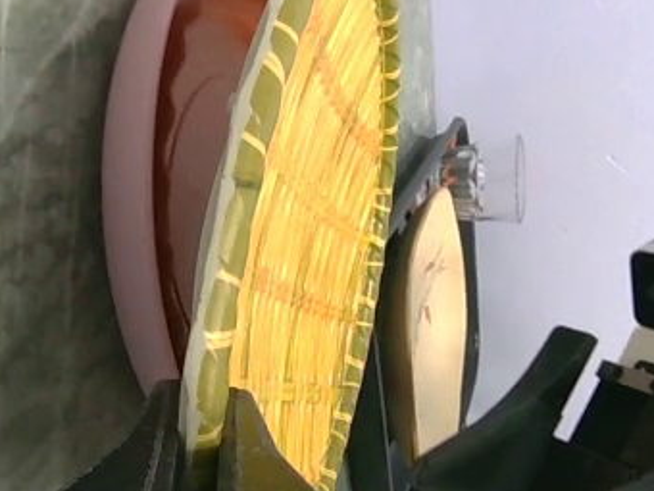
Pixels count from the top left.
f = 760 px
Estimate the real-world distance between the point at [318, 359] and the point at [349, 14].
A) 6 cm B) 10 cm

B

Compute the depth of the point at [535, 131] in camera coordinates.
A) 38 cm B) 21 cm C) 67 cm D) 120 cm

C

Camera-to-point at [33, 357] range?
A) 10 cm B) 17 cm

B

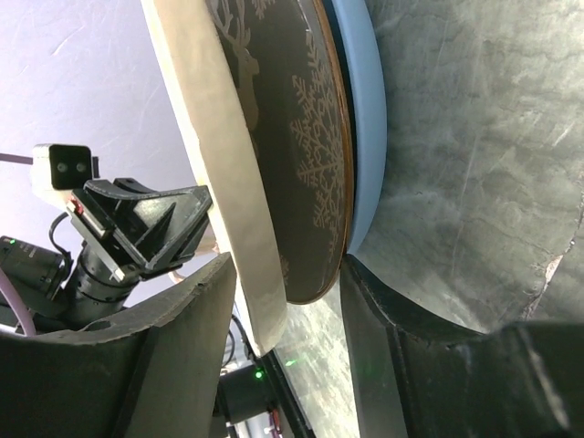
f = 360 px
Estimate the real-world distance between the point at [334, 198] and the point at [104, 290].
A) 8 cm B) 27 cm C) 15 cm

B

Compute the depth of the point at [334, 198] in camera coordinates.
A) 14 cm B) 43 cm C) 25 cm

A

Camera-to-point at [155, 341] range?
A) 10 cm B) 7 cm C) 3 cm D) 4 cm

B

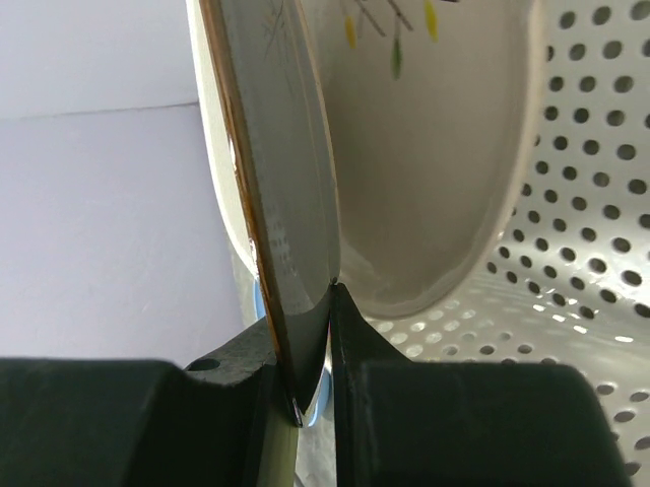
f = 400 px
Estimate the real-world distance between the point at [62, 30] and the point at [164, 115].
A) 34 cm B) 21 cm

A

Compute the depth of the point at [199, 317] in camera coordinates.
A) 26 cm B) 46 cm C) 82 cm D) 144 cm

C

Camera-to-point at [272, 238] range?
A) 16 cm B) 8 cm C) 35 cm D) 3 cm

B

